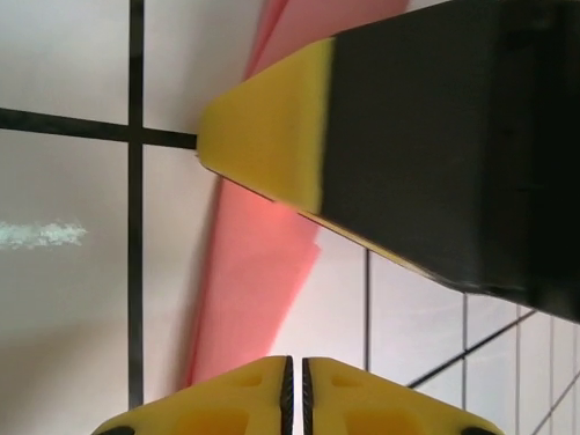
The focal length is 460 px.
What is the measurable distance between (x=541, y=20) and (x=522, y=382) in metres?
0.323

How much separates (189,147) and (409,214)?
0.061 meters

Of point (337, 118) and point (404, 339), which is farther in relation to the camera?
point (404, 339)

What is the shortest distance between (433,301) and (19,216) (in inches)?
7.46

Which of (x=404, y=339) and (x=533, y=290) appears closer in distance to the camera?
(x=533, y=290)

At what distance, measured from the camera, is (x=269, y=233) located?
14.1 cm

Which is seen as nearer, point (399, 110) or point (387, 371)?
point (399, 110)

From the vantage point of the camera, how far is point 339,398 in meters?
0.073

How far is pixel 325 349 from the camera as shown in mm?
164

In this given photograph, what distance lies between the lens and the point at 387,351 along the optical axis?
0.195 m

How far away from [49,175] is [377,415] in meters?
0.078

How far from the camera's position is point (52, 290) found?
0.095 meters

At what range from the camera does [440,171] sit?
8.8cm

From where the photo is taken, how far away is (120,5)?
0.342 feet

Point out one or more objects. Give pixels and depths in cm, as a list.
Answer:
- pink paper [259, 266]: 13.9 cm

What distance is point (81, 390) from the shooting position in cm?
10.0

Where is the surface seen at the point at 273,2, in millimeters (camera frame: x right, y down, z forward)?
(-5, -67, 140)

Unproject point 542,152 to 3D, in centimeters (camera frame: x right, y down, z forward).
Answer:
(5.3, -1.4, 9.6)
